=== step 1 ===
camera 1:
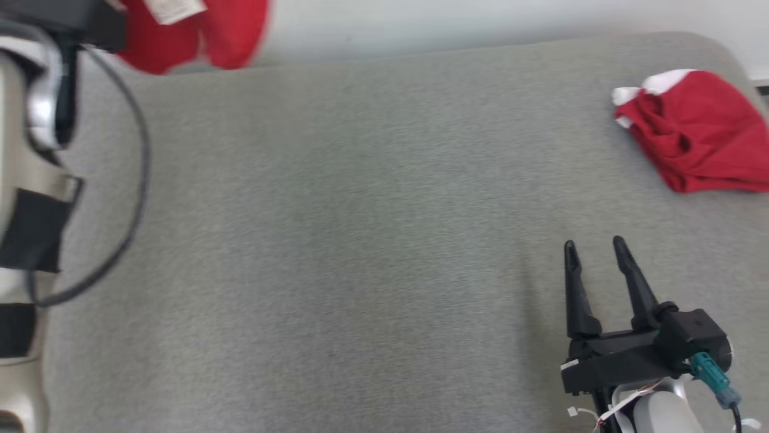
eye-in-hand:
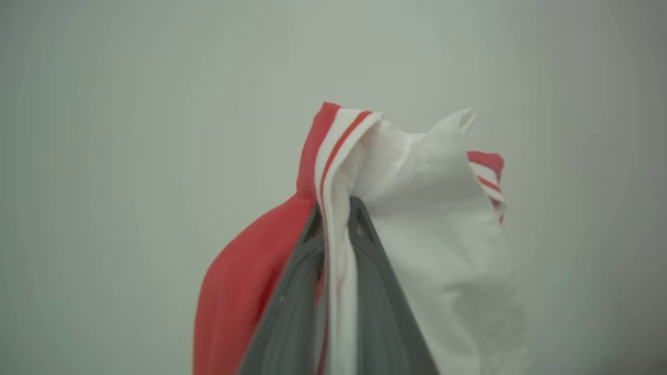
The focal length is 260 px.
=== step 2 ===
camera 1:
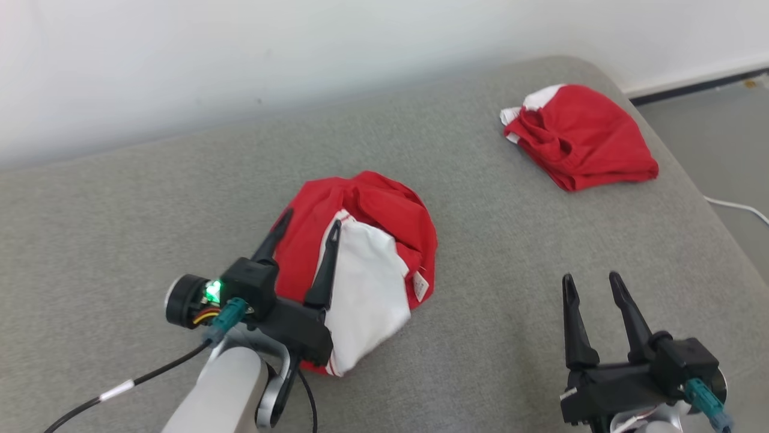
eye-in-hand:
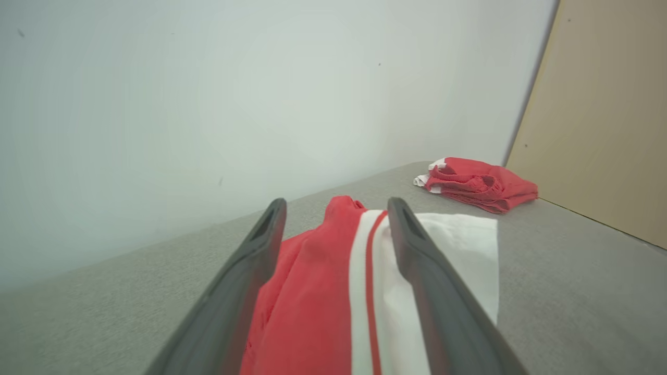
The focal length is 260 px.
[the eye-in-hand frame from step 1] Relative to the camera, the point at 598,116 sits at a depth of 49.8cm.
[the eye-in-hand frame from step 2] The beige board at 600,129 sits 75.7cm from the camera.
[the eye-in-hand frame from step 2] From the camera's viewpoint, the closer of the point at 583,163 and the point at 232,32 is the point at 232,32.
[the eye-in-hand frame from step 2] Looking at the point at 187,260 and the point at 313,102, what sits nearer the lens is the point at 187,260.
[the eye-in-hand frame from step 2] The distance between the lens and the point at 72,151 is 34.5cm.
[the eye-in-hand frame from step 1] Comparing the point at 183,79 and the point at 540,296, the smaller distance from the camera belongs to the point at 183,79.
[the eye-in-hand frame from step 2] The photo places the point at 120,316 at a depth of 21.1cm.
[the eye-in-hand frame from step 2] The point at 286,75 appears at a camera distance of 47.9cm.
